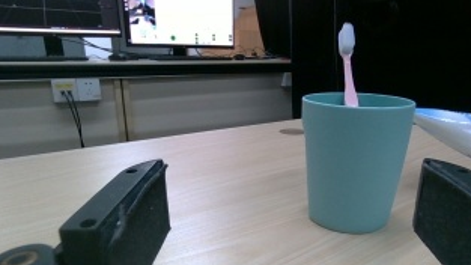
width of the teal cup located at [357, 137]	0.07 metres
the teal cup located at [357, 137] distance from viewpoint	0.23 metres
